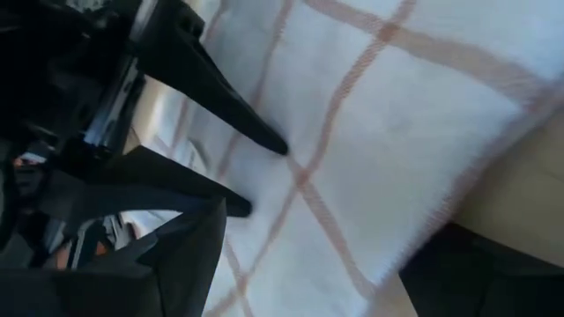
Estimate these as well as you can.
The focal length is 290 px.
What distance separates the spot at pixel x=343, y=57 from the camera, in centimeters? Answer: 9
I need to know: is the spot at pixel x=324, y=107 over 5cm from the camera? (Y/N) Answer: Y
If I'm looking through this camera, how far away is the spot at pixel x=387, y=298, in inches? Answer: 3
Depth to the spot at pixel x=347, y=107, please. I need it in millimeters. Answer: 89
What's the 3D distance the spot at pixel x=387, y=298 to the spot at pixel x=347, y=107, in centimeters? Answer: 6
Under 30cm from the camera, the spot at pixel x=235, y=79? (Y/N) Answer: Y
